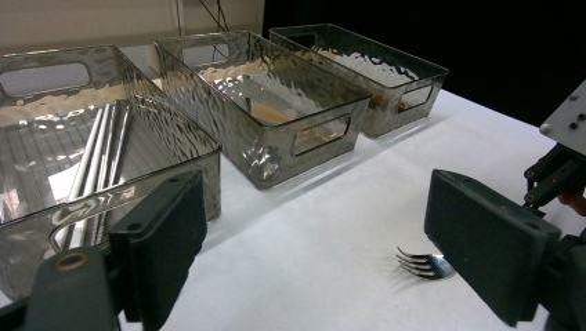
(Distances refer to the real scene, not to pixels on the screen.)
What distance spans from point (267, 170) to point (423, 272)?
6.51 inches

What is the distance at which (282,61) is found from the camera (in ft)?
1.457

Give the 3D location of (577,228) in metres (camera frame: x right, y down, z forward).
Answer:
(0.307, 0.068, 0.322)

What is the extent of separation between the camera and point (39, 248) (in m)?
0.174

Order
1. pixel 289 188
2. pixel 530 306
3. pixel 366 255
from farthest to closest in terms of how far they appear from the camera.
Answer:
pixel 289 188 → pixel 366 255 → pixel 530 306

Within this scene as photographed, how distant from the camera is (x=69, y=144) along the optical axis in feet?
1.071

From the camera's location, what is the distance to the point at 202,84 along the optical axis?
0.327m

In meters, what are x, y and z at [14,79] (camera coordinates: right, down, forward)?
(-0.323, -0.101, 0.346)

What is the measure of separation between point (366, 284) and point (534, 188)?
7.13 inches

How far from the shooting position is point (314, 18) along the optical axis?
1.128m

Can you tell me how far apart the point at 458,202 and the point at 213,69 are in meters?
0.469

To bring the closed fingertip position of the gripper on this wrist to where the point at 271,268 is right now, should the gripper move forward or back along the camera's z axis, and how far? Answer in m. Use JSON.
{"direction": "forward", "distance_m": 0.128}

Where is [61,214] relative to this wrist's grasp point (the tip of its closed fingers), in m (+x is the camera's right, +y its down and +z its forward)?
(-0.143, 0.021, 0.058)

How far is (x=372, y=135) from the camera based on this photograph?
0.413 meters

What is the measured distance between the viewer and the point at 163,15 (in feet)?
3.254

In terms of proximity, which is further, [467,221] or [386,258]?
[386,258]

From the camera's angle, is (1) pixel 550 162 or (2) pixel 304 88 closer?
(1) pixel 550 162

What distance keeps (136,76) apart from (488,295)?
1.232ft

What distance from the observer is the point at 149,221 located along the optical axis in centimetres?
6.8

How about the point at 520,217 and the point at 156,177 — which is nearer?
the point at 520,217

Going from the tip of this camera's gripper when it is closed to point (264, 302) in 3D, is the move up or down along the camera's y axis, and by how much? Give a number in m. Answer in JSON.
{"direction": "down", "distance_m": 0.093}

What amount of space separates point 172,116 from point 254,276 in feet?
0.564

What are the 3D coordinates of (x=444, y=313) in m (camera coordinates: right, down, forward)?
(0.115, 0.113, 0.227)

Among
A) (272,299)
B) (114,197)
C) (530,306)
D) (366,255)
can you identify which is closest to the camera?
(530,306)

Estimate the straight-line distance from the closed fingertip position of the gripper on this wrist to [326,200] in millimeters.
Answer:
199

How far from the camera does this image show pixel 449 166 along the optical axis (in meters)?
0.384

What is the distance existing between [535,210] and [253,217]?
258 mm
